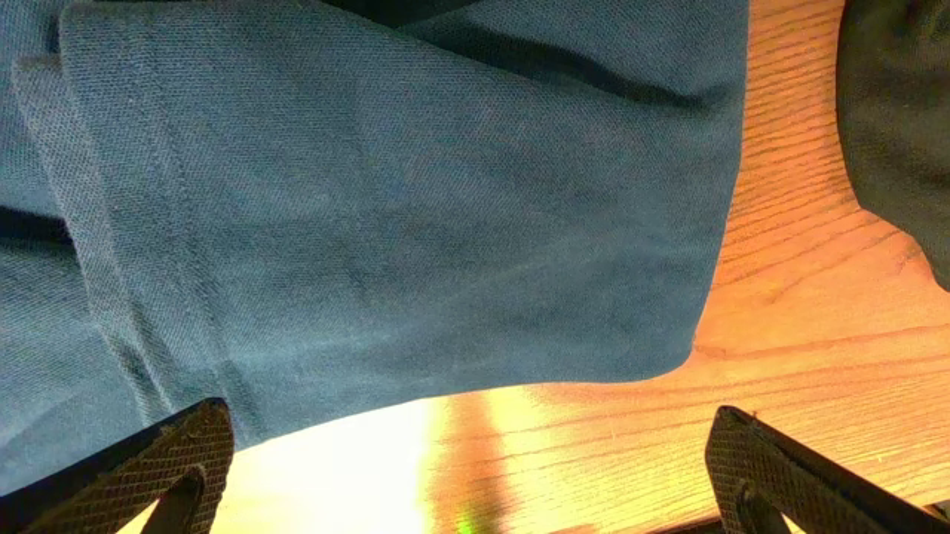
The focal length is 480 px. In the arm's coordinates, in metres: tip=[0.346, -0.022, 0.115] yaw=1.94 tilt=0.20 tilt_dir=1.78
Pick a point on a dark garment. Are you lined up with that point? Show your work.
Dark garment: at (895, 31)
Spot straight below the gripper: (420, 244)
Error right in the picture ≈ 0.192 m
Error up in the picture ≈ 0.073 m
Picture right, in the arm's axes = (cos(yaw), sin(yaw)) = (cos(1.94), sin(1.94)) = (-0.361, 0.933)
Picture up, in the arm's axes = (-sin(yaw), cos(yaw)) = (-0.933, -0.361)
Move = error right · picture right + error up · picture up = 0.192 · (-0.361, 0.933) + 0.073 · (-0.933, -0.361) = (-0.137, 0.153) m
Target = tip + move = (0.346, -0.022) + (-0.137, 0.153) = (0.209, 0.131) m
Distance to move = √((-0.137)² + 0.153²) = 0.205 m
Lined up (within 0.02 m)? 0.205 ≥ 0.02, so no
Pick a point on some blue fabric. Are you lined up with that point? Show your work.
Blue fabric: at (391, 212)
Spot straight below the gripper: (420, 244)
Error right in the picture ≈ -0.010 m
Error up in the picture ≈ 0.013 m
Picture right, in the arm's axes = (cos(yaw), sin(yaw)) = (cos(1.94), sin(1.94)) = (-0.361, 0.933)
Picture up, in the arm's axes = (-sin(yaw), cos(yaw)) = (-0.933, -0.361)
Move = error right · picture right + error up · picture up = -0.010 · (-0.361, 0.933) + 0.013 · (-0.933, -0.361) = (-0.009, -0.014) m
Target = tip + move = (0.346, -0.022) + (-0.009, -0.014) = (0.337, -0.036) m
Distance to move = √((-0.009)² + (-0.014)²) = 0.017 m
Lined up (within 0.02 m)? 0.017 < 0.02, so yes
